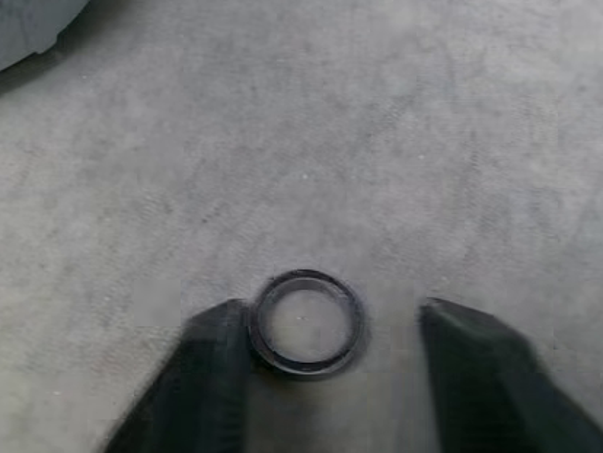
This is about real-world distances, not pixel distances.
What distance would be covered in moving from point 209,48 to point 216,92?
0.013m

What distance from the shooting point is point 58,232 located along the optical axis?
111mm

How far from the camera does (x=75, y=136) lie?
0.121 meters

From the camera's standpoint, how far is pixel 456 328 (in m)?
0.083

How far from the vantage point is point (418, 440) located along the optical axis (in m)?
0.096

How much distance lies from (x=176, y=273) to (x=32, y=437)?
0.125 feet

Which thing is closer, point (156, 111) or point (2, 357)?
point (2, 357)

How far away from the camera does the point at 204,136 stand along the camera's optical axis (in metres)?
0.123

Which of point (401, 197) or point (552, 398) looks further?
point (401, 197)

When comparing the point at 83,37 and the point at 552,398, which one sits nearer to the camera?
the point at 552,398

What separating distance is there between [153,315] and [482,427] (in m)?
0.060

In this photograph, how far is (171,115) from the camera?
12.5 centimetres

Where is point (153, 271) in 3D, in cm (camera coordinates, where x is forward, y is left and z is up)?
(10.8, 2.8, -0.9)

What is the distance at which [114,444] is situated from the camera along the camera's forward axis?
65 mm

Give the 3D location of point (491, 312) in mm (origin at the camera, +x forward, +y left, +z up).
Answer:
(108, -35, -16)

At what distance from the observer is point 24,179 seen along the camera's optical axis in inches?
4.55

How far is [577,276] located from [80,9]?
120 millimetres
